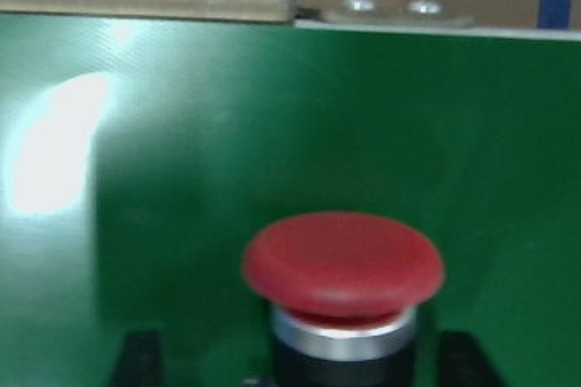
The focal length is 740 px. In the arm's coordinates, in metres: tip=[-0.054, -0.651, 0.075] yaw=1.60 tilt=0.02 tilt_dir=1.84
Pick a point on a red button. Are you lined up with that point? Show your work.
Red button: at (355, 267)
Where the gripper would land: (309, 368)
Error right in the picture ≈ 0.008 m
Error up in the picture ≈ 0.029 m
Picture right, in the arm's axes = (cos(yaw), sin(yaw)) = (cos(1.60), sin(1.60)) = (-0.029, 1.000)
Picture up, in the arm's axes = (-sin(yaw), cos(yaw)) = (-1.000, -0.029)
Move = error right × picture right + error up × picture up = 0.008 × (-0.029, 1.000) + 0.029 × (-1.000, -0.029) = (-0.029, 0.007) m
Target = tip + move = (-0.054, -0.651) + (-0.029, 0.007) = (-0.083, -0.644) m
Length of the move = √((-0.029)² + 0.007²) = 0.030 m
Lined up (within 0.02 m)? 0.030 ≥ 0.02, so no
